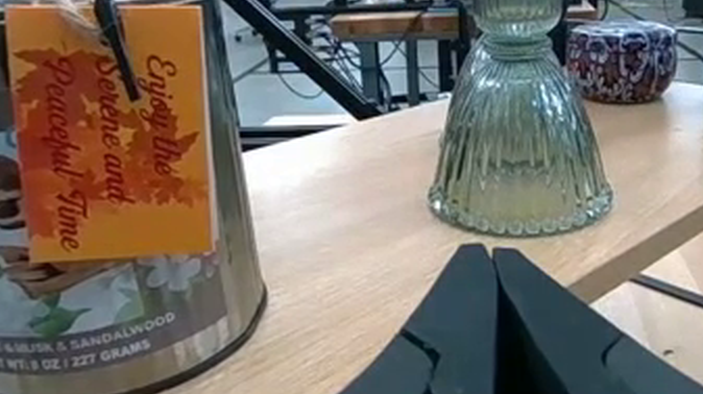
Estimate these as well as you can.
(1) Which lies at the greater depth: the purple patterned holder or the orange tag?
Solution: The purple patterned holder.
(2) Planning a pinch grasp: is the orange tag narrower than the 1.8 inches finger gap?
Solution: Yes.
